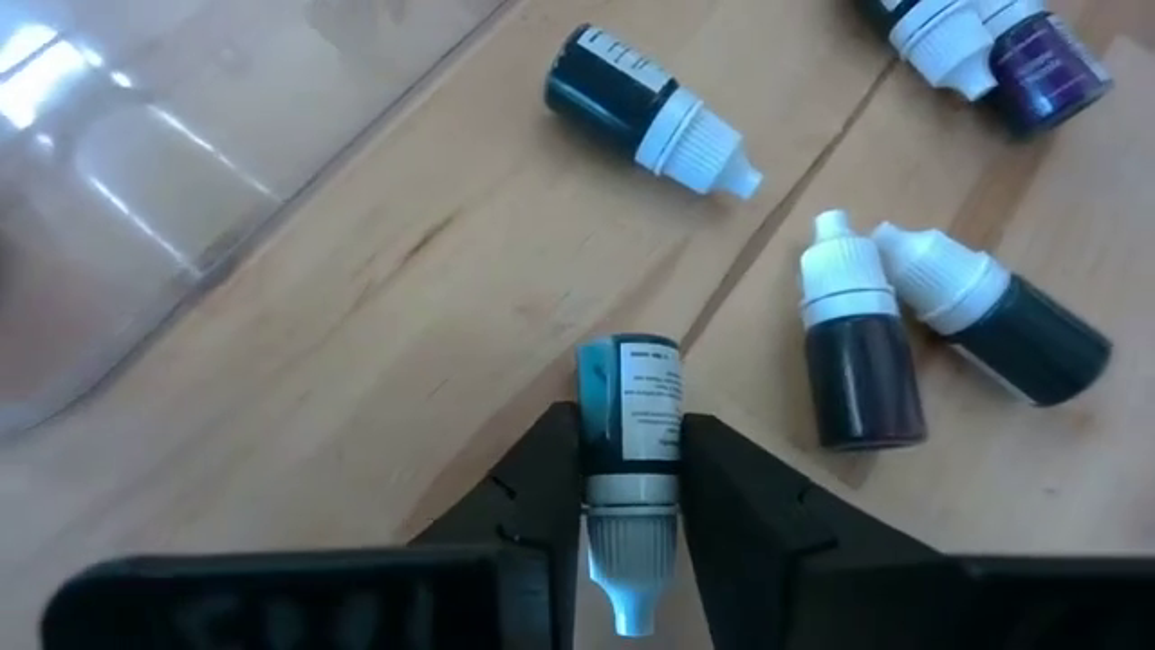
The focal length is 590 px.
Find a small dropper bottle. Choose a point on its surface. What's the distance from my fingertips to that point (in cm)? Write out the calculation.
Where the fingertips would meet: pixel (636, 432), depth ~ 11.0 cm
Small dropper bottle: pixel (859, 362), depth ~ 10.6 cm
Forward = object depth - fingertip depth = 10.6 - 11.0 = -0.4 cm
Right of the fingertips ~ 4.0 cm
Down from the fingertips ~ -1.3 cm
Straight-line distance = sqrt(forward**2 + right**2 + down**2) = sqrt((-0.4)**2 + 4.0**2 + (-1.3)**2) = 4.2 cm
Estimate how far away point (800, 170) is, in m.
0.134
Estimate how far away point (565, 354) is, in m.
0.116
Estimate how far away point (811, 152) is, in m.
0.136
